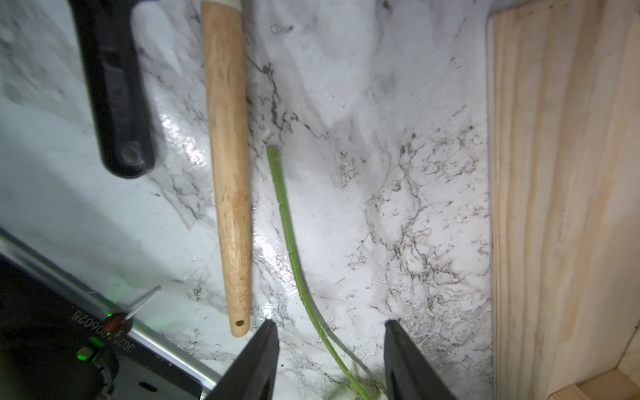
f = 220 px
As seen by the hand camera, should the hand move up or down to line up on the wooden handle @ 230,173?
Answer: up
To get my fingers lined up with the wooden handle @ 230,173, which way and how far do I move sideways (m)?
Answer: 0.048 metres left
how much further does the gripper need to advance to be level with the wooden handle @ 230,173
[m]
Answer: 0.043 metres
